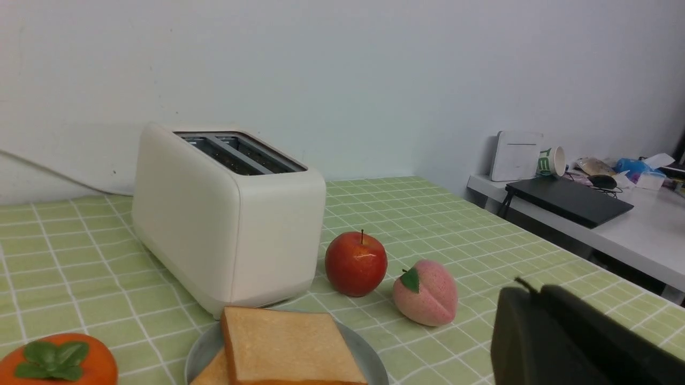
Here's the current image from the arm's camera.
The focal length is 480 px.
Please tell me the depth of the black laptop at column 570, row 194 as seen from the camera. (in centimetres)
130.6

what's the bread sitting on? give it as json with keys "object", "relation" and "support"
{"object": "bread", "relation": "on", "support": "grey plate"}

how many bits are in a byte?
eight bits

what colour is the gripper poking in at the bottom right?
black

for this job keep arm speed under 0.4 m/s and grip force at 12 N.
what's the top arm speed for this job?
0.4 m/s

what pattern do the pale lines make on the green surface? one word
grid

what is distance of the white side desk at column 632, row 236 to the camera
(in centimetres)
112.5

